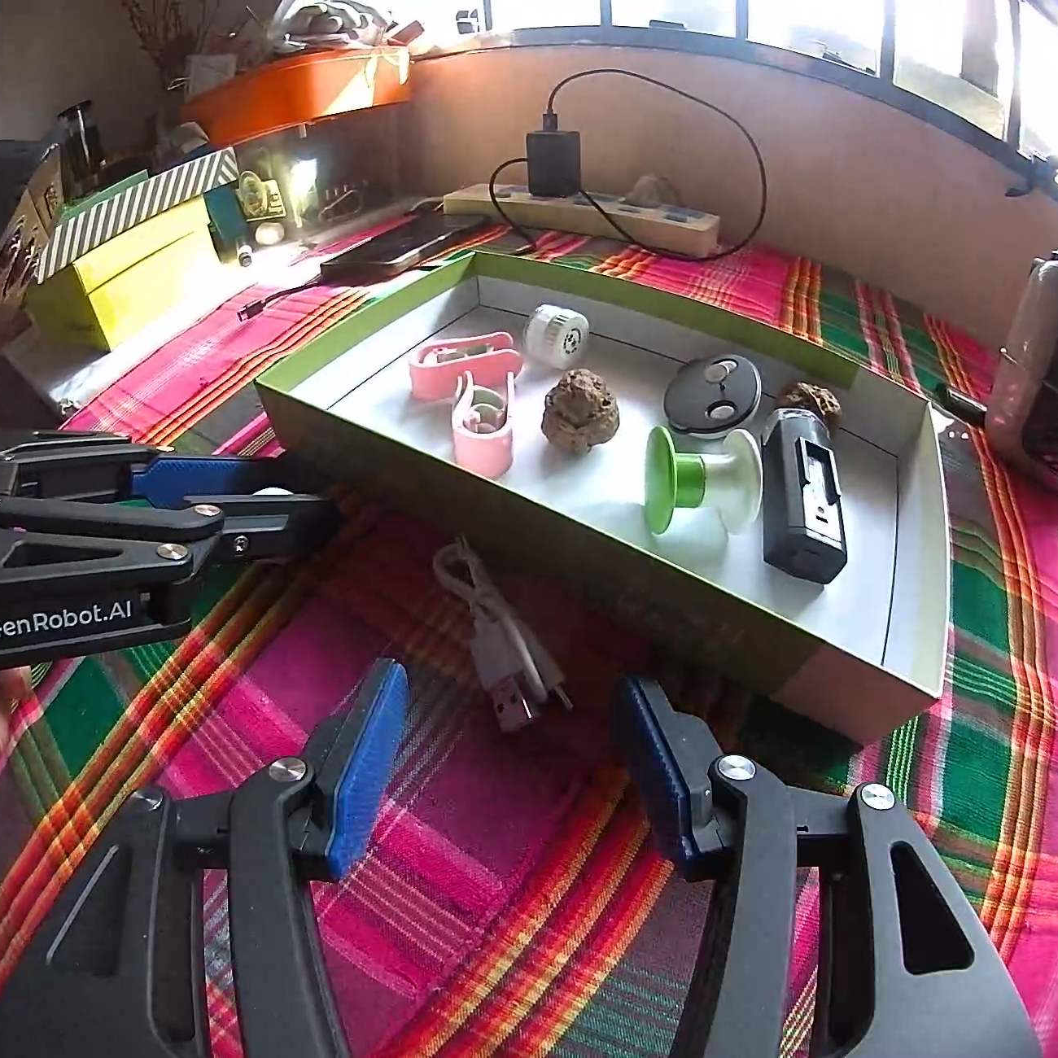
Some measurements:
Can you estimate how wide the walnut at (x=579, y=420) actually is? Measure in inches. Answer in a sentence. -> It's about 1.1 inches across.
What's the camera's distance to the power strip at (x=683, y=229)? Measure in inches. Answer in a sentence. -> The power strip at (x=683, y=229) sits about 12.6 inches away.
Not the pixel distance, the real one: how far is the power strip at (x=683, y=229) from the walnut at (x=579, y=420)? Measure in inches. Tell me briefly. -> About 11.2 inches apart.
